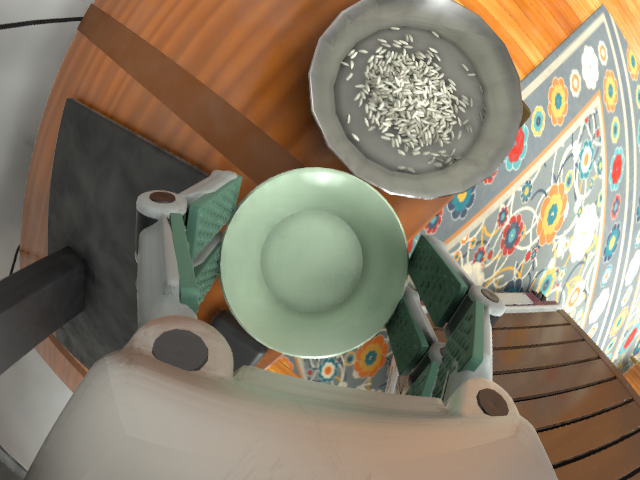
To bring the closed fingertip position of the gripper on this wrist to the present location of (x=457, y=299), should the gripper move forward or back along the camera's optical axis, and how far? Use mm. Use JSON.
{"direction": "back", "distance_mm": 34}

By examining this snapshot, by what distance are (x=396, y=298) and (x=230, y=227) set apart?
8.5 centimetres

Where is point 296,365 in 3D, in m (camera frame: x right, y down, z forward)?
(-0.087, 0.467, 0.999)

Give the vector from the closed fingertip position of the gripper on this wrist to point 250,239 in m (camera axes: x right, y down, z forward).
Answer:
(-0.033, -0.010, 0.009)

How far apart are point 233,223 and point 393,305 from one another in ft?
0.278

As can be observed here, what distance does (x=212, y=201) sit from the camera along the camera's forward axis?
9.1 centimetres

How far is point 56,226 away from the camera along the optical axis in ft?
0.846

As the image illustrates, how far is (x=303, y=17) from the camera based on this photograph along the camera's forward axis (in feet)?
0.572

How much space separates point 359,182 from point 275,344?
8.5 cm

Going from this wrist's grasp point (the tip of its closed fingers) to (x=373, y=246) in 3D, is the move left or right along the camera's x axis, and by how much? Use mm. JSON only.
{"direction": "right", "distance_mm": 28}

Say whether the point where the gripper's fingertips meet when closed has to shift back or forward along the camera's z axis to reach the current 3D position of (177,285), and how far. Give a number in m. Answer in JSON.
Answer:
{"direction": "back", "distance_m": 0.079}

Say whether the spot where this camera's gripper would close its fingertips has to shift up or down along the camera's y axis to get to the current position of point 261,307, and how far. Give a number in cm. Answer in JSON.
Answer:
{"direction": "down", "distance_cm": 2.4}

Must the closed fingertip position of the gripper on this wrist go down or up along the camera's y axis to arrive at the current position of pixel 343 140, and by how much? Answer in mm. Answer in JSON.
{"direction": "up", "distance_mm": 79}

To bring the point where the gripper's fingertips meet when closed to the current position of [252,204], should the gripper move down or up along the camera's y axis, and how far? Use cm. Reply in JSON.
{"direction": "up", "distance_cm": 2.6}

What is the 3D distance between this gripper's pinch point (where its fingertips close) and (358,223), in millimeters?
34

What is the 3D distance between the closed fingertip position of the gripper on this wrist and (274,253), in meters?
0.031

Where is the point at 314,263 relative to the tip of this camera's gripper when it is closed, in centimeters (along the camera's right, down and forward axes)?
(-0.2, 0.3, 2.3)

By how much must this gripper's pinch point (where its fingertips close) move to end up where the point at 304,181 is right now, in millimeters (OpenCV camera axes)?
(-7, -37, 4)

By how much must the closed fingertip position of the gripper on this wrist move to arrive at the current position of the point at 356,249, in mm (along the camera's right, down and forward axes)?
(20, -5, 26)

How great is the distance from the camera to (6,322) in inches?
5.86
